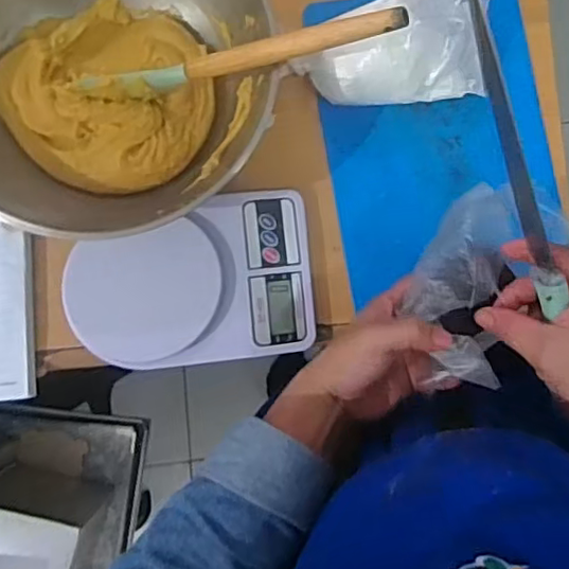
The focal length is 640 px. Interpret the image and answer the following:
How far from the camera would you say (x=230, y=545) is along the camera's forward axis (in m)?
0.395

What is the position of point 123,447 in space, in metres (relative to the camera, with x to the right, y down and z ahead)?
(-0.182, 0.186, 0.822)

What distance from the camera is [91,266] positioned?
56.0 cm

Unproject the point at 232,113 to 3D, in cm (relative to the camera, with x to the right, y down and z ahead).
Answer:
(-4.3, -14.9, 55.0)

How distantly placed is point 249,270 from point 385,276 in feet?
0.386

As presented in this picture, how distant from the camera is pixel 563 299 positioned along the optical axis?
1.176 feet

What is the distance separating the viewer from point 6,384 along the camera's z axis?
1.919 ft

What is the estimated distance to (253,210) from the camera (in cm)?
55.7

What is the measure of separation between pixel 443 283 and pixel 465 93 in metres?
0.218

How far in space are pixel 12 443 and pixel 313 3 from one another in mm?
603

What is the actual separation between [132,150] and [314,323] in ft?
0.682

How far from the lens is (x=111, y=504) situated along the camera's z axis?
2.756ft

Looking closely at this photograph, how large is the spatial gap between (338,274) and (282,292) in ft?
0.176

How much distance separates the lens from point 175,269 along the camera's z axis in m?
0.561

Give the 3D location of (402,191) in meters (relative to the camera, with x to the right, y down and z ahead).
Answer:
(0.105, -0.083, 0.551)

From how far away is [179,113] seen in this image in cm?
54.3

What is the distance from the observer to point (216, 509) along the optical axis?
1.329 ft
